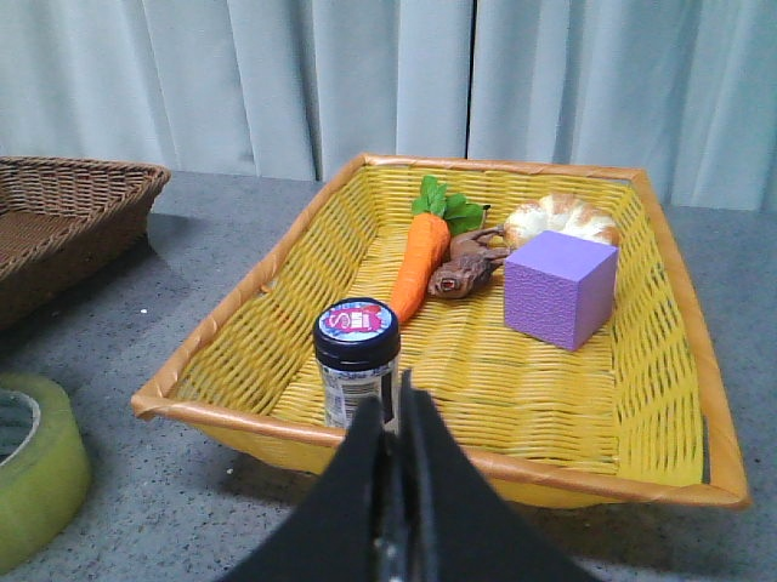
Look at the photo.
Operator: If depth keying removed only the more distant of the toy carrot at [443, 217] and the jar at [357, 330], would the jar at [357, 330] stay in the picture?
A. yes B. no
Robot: A
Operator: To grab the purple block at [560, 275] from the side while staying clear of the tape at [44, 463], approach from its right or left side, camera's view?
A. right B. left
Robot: A
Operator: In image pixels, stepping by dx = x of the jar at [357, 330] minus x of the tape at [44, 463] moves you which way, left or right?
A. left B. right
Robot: B
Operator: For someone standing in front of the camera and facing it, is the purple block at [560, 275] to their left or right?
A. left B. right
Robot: A
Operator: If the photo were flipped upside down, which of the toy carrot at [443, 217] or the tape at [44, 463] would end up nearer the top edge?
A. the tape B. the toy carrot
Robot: A
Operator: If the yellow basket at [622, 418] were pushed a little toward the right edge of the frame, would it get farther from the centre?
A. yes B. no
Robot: A
